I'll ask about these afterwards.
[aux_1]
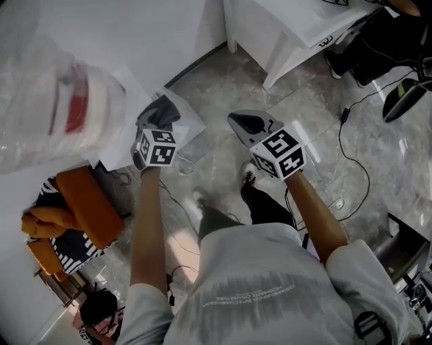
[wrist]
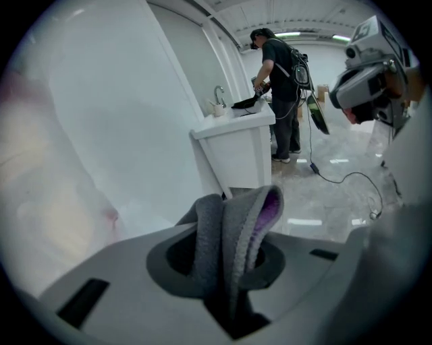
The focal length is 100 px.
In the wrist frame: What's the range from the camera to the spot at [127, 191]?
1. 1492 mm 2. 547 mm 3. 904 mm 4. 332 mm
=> 4
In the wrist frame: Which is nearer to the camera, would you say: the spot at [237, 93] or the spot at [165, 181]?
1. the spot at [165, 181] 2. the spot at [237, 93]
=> 1
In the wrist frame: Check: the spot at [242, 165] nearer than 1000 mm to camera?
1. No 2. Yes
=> 2
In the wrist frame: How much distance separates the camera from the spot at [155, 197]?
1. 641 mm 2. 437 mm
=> 2
